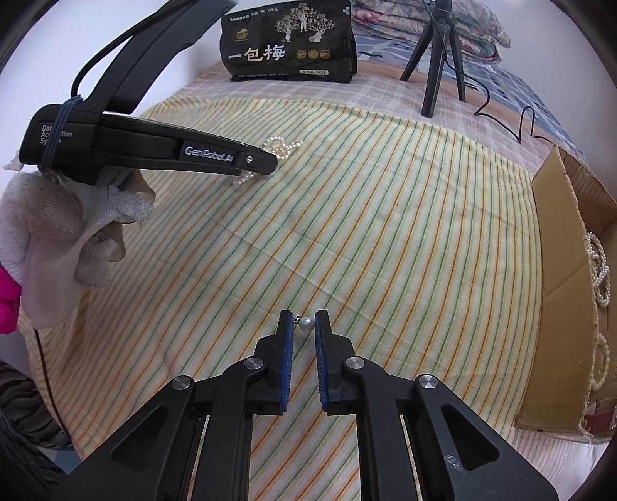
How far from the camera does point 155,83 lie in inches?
12.33

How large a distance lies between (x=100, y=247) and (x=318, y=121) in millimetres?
232

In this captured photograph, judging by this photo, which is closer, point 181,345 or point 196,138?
point 196,138

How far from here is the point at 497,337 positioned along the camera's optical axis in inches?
4.22

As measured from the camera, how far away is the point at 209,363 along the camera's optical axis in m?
0.12

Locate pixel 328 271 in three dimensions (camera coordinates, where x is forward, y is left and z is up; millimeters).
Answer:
(144, -15, -9)

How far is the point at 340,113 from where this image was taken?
0.23m

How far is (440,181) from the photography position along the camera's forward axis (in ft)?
0.56

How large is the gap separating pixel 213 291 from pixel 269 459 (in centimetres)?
11.1

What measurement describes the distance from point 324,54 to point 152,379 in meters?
0.43

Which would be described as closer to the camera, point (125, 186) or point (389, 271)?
point (125, 186)

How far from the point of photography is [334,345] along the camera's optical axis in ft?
0.29

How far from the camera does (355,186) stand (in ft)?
0.58

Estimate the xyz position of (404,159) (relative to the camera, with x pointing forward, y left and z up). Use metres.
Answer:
(0.187, -0.091, 0.087)

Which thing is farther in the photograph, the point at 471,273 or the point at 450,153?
the point at 450,153

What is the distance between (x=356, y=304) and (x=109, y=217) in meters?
0.14

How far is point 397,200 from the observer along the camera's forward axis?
165 mm

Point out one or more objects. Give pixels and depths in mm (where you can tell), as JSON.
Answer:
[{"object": "cardboard box", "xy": [555, 247]}, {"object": "small pearl earring", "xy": [305, 324], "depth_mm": 128}]
